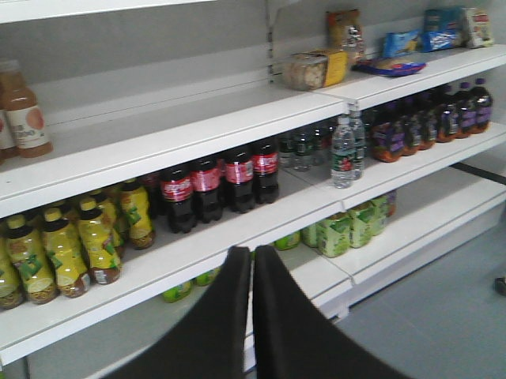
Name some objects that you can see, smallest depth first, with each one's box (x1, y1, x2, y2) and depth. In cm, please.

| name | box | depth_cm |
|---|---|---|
| yellow mustard bottle | [7, 214, 58, 304] | 78.9 |
| brown sauce bottle | [0, 60, 53, 158] | 79.9 |
| yellow mustard bottle | [42, 208, 90, 298] | 80.1 |
| yellow mustard bottle | [78, 197, 122, 284] | 86.2 |
| yellow mustard bottle | [89, 189, 125, 257] | 87.0 |
| yellow mustard bottle | [120, 178, 155, 250] | 93.1 |
| cola bottle | [160, 163, 197, 233] | 97.8 |
| cola bottle | [191, 155, 222, 223] | 100.7 |
| cola bottle | [225, 144, 255, 213] | 103.5 |
| cola bottle | [251, 137, 279, 204] | 107.2 |
| clear water bottle | [349, 105, 365, 180] | 112.7 |
| clear water bottle | [331, 115, 355, 189] | 116.6 |
| clear water bottle | [293, 125, 314, 172] | 129.4 |
| clear water bottle | [312, 121, 329, 166] | 131.6 |
| clear water bottle | [278, 131, 295, 168] | 131.8 |
| blue snack bag | [382, 29, 420, 58] | 140.3 |
| dark juice bottle | [454, 82, 476, 138] | 140.6 |
| dark juice bottle | [470, 78, 493, 133] | 142.7 |
| blue snack bag | [421, 30, 462, 52] | 145.9 |

